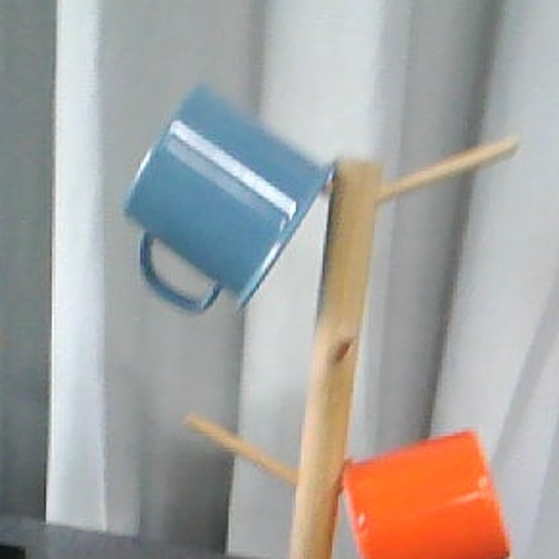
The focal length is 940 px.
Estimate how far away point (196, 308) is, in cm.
44.6
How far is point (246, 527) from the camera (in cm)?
67.5
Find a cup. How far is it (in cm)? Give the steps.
Pixel: (221, 191)
Endpoints: (142, 161), (279, 253)
Apparent size = √((279 - 142)² + (253 - 161)²) = 165 px
Physical size ≈ 6.8 cm
Distance = focal length × physical size / apparent size = 940 × 6.8 / 165 = 38.7 cm
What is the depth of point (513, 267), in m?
0.57
